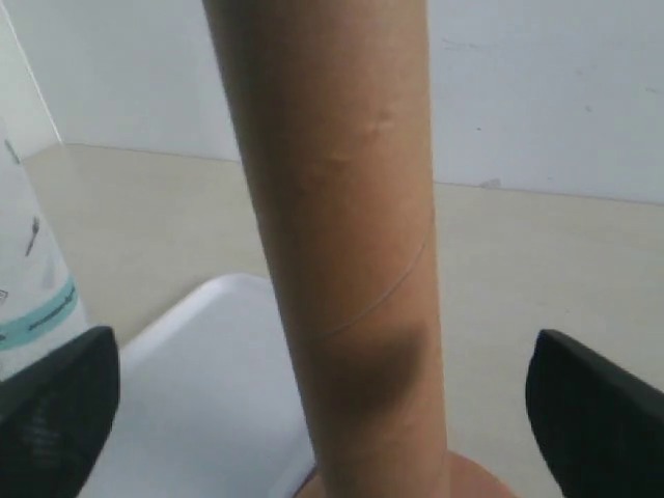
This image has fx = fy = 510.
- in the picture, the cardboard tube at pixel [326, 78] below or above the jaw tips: above
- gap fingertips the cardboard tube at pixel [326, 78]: 6.4 centimeters
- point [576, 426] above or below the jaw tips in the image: below
